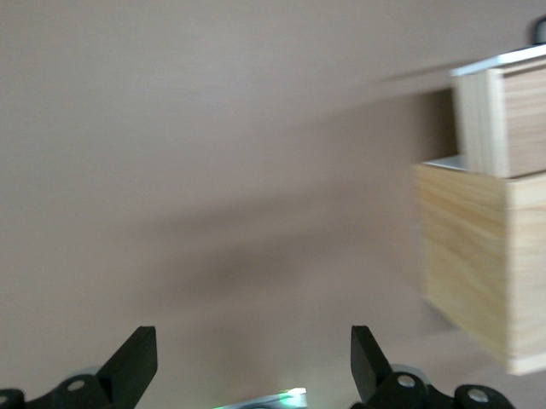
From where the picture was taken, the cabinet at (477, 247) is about 441mm away.
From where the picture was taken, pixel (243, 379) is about 614mm away.
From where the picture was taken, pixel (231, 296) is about 572mm away.
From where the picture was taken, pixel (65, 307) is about 536mm away.
